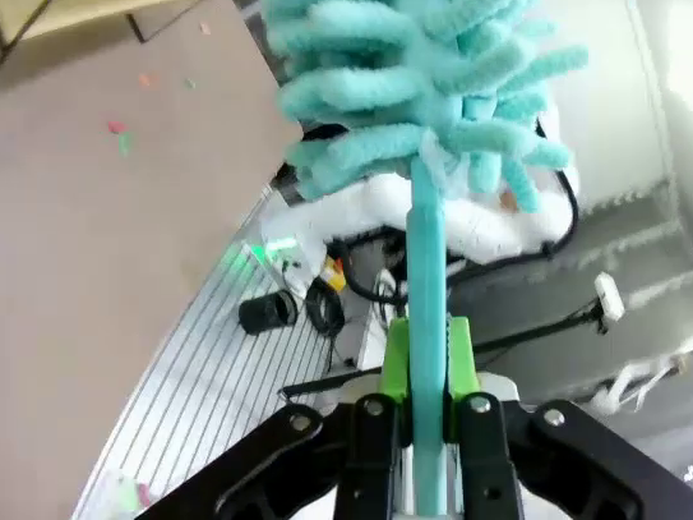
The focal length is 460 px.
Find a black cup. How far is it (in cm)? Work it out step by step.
Location: (269, 312)
Edges: (263, 297), (271, 328)
Apparent span = sqrt((271 - 263)^2 + (328 - 297)^2) = 32 px
True span: about 6.6 cm
Depth = focal length * true span / apparent span = 460 * 6.6 / 32 = 94.9 cm
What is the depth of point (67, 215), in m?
0.474
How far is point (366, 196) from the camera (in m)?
1.002
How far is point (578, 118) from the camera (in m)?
3.577
